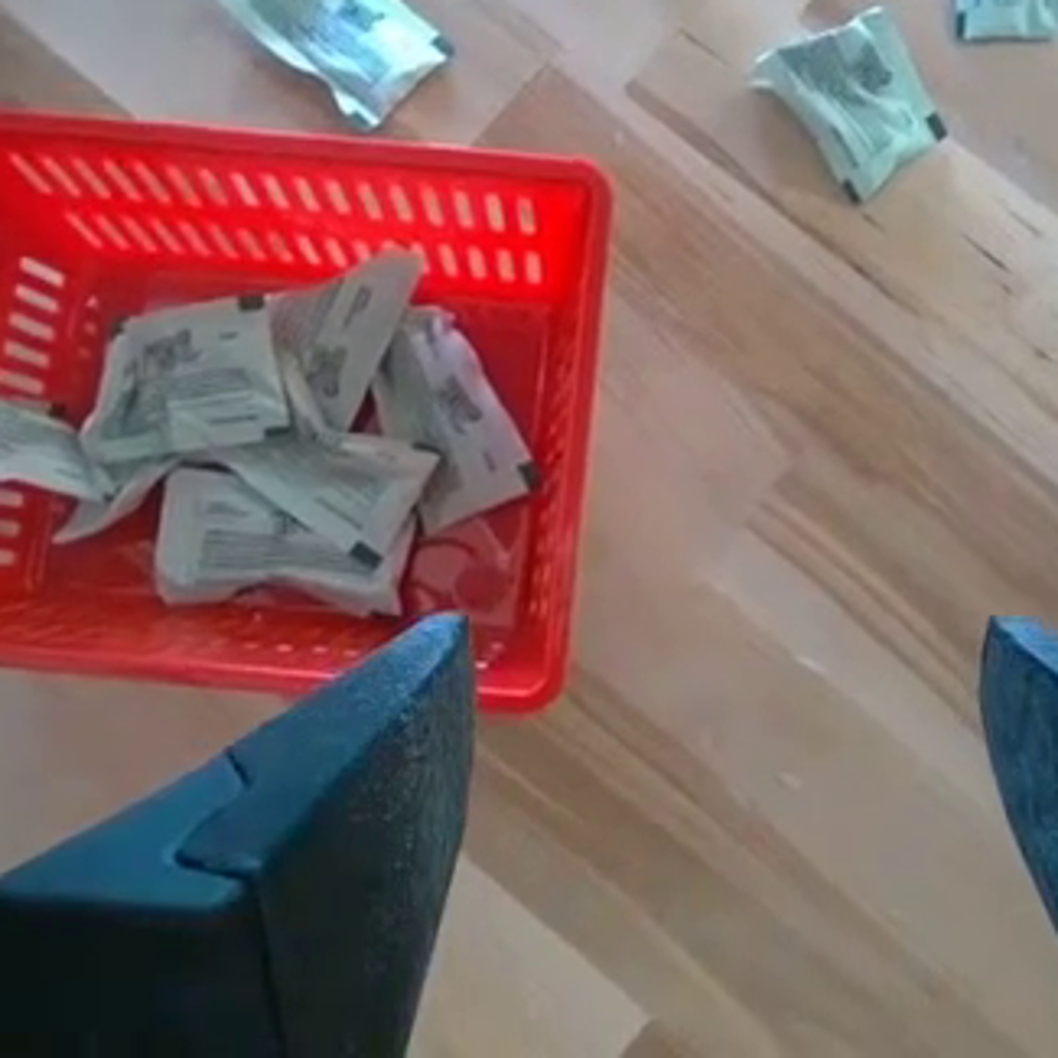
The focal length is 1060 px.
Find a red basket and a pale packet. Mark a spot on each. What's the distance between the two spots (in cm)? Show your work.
Red basket: at (56, 222), depth: about 25.5 cm
Pale packet: at (193, 392), depth: about 25.4 cm
Gap across the image: about 5.3 cm
Depth gap = 25.5 - 25.4 = 0.1 cm
Total distance = sqrt(gap across the image^2 + depth gap^2) = sqrt(5.3^2 + 0.1^2) = 5.3 cm
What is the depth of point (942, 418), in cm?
27.4
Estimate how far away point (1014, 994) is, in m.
0.254
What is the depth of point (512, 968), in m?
0.254
